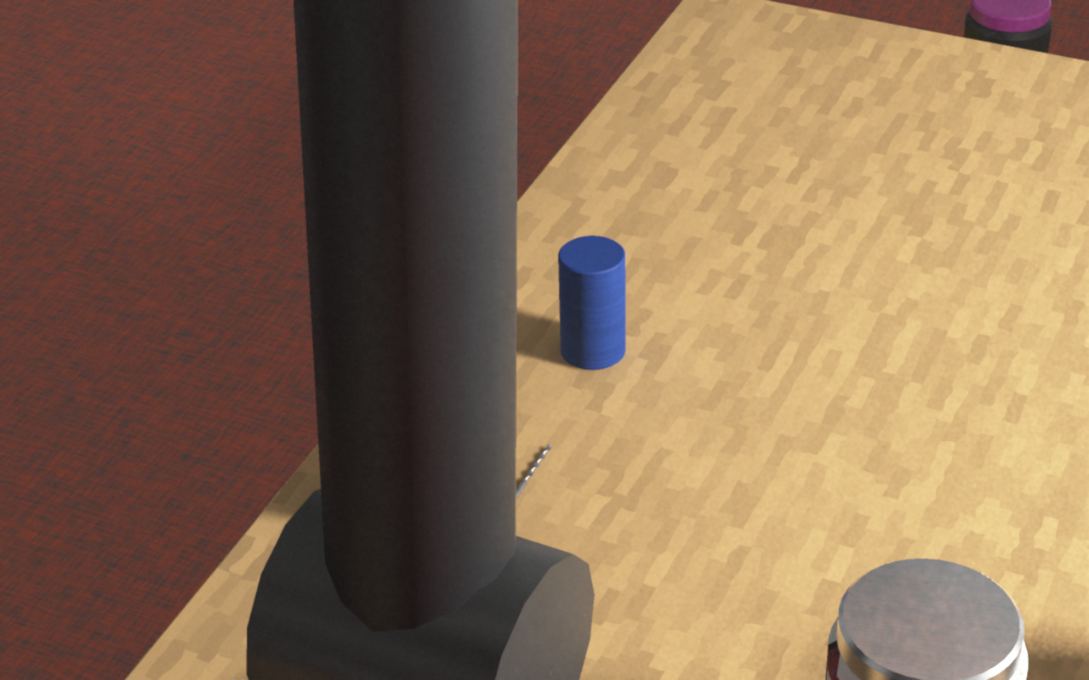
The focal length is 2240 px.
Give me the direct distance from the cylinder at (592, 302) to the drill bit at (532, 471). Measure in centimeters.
10.4 centimetres.
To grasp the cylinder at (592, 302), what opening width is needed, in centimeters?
3.6 centimetres.
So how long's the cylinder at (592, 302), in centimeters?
7.4 centimetres.
